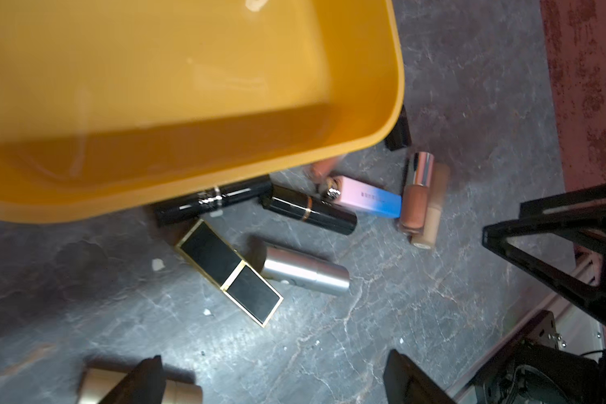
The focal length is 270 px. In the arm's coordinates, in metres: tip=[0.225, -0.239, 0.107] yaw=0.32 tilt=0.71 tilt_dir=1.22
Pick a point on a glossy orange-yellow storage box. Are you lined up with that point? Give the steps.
Glossy orange-yellow storage box: at (83, 93)
Going straight down, the gripper lands at: (204, 306)
Error right in the image ~ -0.070 m
Error up in the image ~ 0.117 m
Image right, in the arm's axes = (cos(yaw), sin(yaw)) = (cos(0.32), sin(0.32)) = (0.949, 0.315)
Image up, in the arm's axes = (-sin(yaw), cos(yaw)) = (-0.315, 0.949)
Move = error right * image right + error up * image up = -0.070 * (0.949, 0.315) + 0.117 * (-0.315, 0.949) = (-0.103, 0.089) m
New position = tip + move = (0.225, -0.239) + (-0.103, 0.089) = (0.122, -0.150) m
Distance to move = sqrt((-0.103)**2 + 0.089**2) = 0.136 m
Lined up (within 0.02 m)? 0.136 >= 0.02, so no
